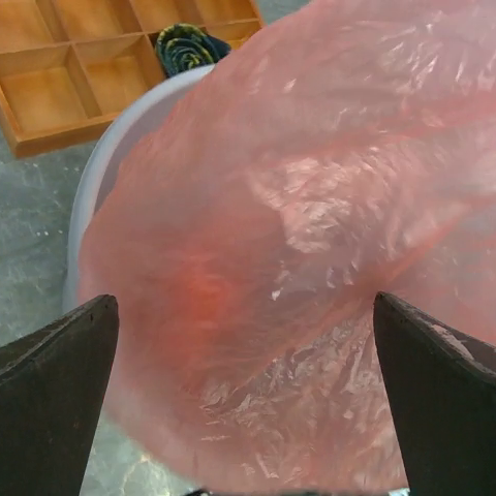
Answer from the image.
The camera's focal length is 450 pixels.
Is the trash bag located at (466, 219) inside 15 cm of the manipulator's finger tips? yes
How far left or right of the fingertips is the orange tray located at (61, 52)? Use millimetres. With respect to the gripper tips, the lateral displacement of the orange tray located at (61, 52) is 190 mm to the left.
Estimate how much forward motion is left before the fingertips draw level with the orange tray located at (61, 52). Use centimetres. Counting only the direction the gripper points, the orange tray located at (61, 52) is ahead of the jaw tips by 36.9 cm.
